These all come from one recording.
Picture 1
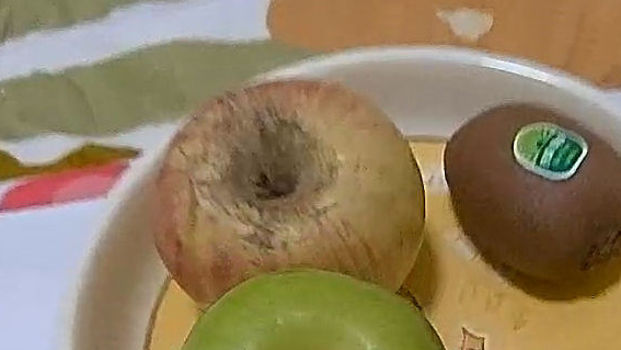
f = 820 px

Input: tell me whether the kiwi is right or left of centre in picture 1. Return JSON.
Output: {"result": "right"}
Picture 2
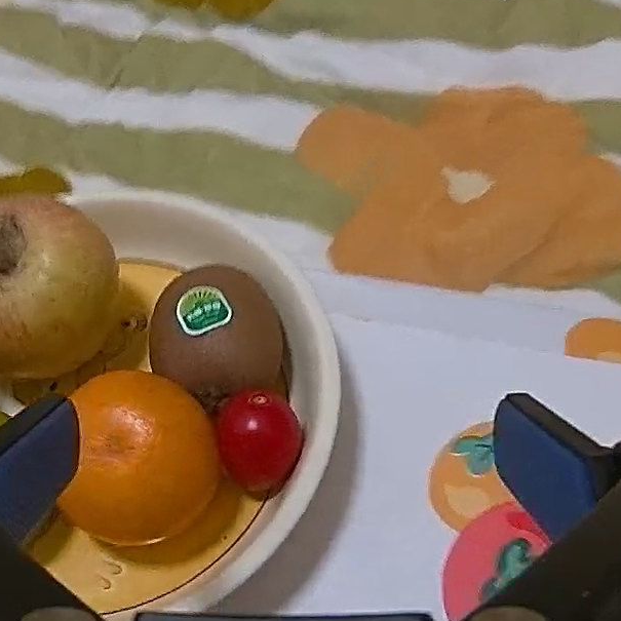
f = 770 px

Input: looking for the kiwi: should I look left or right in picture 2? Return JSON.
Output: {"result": "left"}
